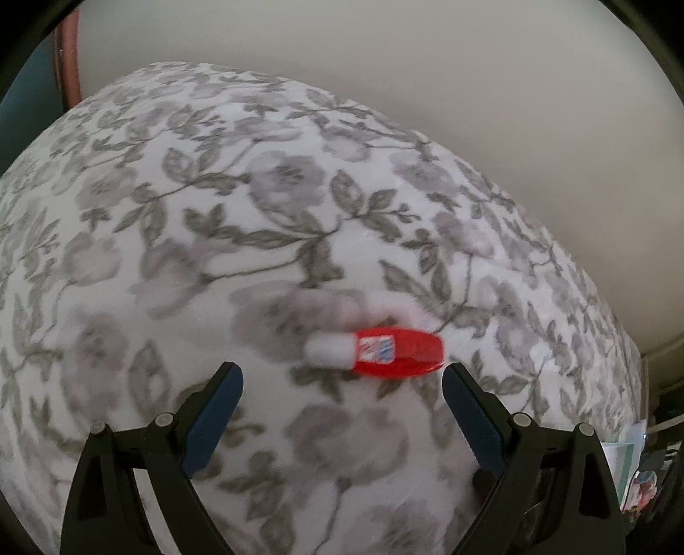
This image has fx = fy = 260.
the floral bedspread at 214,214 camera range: 0.156 m
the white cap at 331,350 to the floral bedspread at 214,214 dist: 0.118 m
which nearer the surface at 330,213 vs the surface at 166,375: The surface at 166,375
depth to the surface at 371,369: 0.128 m
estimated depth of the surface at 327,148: 0.213 m
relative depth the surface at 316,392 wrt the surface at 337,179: -0.069 m
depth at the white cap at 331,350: 0.125 m
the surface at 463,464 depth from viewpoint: 0.127 m
